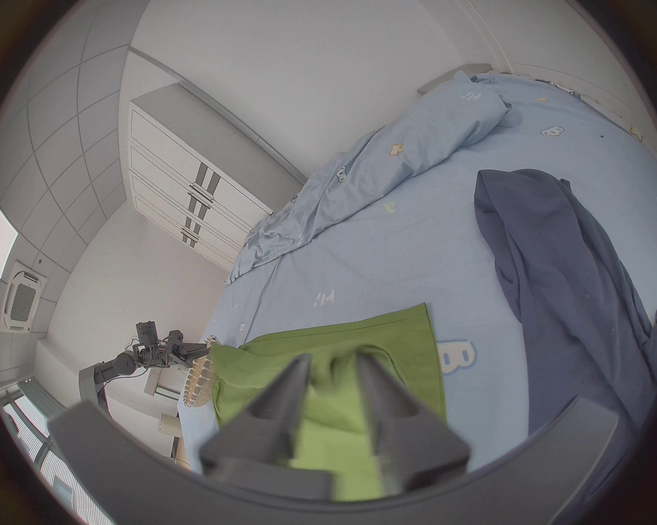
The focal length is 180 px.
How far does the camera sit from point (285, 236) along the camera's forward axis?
0.63m

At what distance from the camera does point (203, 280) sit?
91.63 inches

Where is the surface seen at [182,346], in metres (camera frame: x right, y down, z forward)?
(-0.433, 0.247, 0.406)

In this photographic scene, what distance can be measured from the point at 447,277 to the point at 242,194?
1355 mm

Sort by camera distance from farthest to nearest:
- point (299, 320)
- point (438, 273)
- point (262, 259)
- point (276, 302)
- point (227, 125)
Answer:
point (227, 125)
point (262, 259)
point (276, 302)
point (299, 320)
point (438, 273)

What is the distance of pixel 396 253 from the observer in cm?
26.9

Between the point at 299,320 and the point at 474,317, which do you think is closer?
the point at 474,317

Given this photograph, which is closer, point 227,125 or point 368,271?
point 368,271

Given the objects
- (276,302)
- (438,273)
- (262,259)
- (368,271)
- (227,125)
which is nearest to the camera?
(438,273)

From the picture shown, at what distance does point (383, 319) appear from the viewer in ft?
0.72

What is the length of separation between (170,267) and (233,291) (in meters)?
2.05

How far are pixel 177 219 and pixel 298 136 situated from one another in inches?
62.15

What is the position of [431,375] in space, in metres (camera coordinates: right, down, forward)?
(0.102, 0.110, 0.142)

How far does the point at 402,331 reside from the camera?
0.19m

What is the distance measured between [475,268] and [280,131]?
1585 mm

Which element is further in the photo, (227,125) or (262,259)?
(227,125)

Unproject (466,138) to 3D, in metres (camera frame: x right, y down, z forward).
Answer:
(0.269, -0.242, 0.241)

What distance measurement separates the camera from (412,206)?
297 millimetres

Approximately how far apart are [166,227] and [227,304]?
6.207 ft

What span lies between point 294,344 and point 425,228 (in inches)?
11.90

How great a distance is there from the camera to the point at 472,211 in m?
0.20

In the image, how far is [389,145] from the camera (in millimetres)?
360

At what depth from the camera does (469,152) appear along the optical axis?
0.25m
